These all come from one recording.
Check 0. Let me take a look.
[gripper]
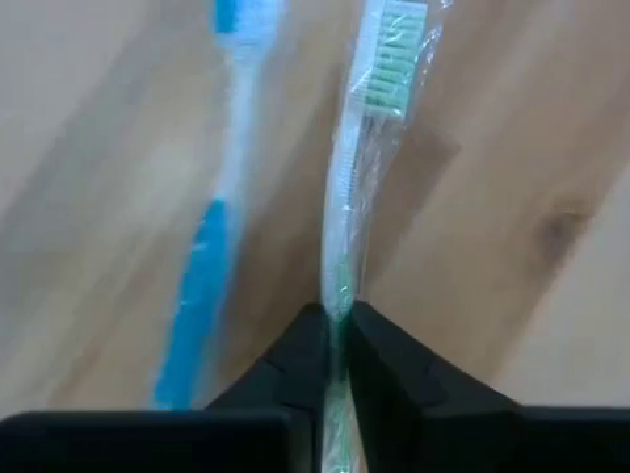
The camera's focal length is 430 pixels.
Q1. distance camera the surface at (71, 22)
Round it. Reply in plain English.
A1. About 10 centimetres from the camera.

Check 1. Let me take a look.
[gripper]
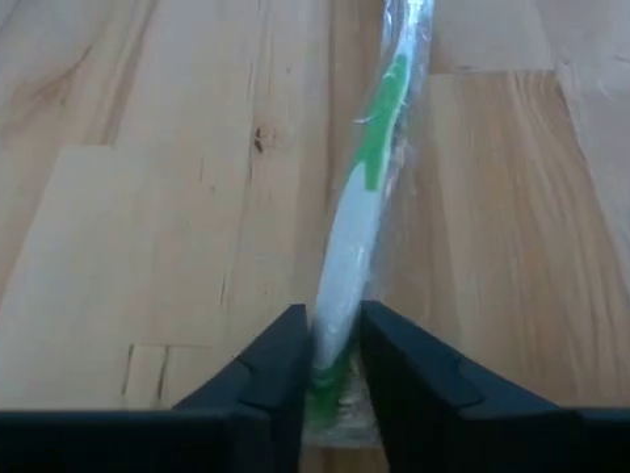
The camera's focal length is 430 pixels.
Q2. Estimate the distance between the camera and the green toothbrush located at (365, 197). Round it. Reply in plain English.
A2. 12 centimetres.

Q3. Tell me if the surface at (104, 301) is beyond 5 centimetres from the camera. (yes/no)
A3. yes

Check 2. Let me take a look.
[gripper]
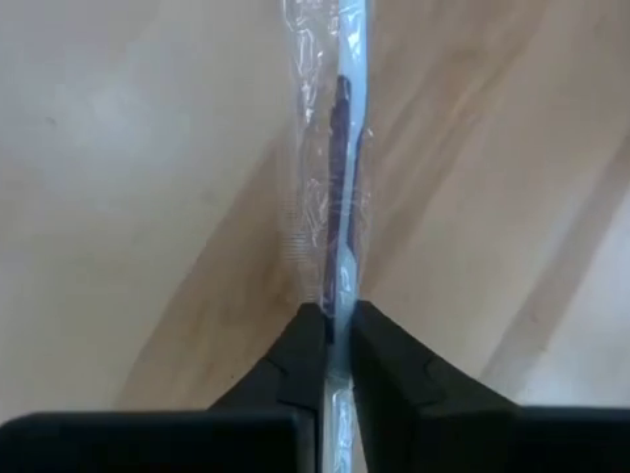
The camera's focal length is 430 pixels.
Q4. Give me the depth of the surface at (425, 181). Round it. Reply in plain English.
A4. 12 centimetres.

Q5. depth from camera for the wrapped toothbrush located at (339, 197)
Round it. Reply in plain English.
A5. The wrapped toothbrush located at (339, 197) sits about 11 centimetres away.

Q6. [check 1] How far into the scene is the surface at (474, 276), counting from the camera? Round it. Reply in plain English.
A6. The depth is 12 centimetres.

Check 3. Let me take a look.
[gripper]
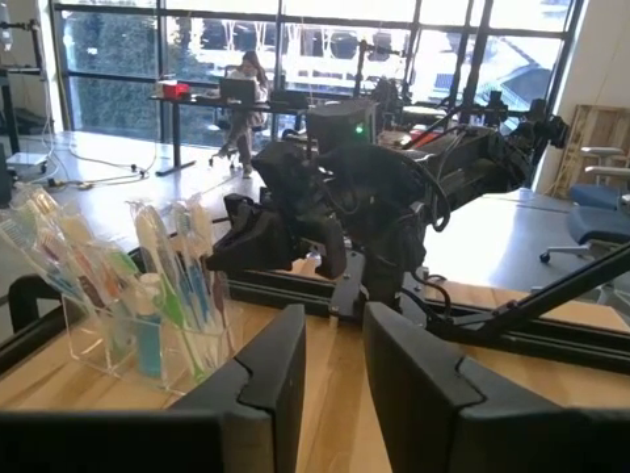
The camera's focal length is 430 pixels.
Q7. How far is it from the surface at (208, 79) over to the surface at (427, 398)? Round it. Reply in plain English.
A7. Straight line: 475 centimetres.

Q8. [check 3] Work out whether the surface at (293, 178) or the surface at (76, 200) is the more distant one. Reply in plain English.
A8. the surface at (76, 200)

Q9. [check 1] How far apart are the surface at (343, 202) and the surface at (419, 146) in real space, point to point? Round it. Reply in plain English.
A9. Just about 3 centimetres.

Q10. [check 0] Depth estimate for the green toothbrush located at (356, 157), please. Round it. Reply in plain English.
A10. Roughly 11 centimetres.

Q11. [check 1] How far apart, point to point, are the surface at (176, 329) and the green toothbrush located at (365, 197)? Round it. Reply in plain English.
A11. Roughly 6 centimetres.

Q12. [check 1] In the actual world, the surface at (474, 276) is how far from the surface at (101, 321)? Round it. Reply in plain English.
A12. Somewhere around 10 centimetres.

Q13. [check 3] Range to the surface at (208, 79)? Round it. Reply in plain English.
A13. It's roughly 437 centimetres from the lens.

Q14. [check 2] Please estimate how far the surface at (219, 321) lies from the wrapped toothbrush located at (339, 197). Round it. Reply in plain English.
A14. My estimate is 5 centimetres.

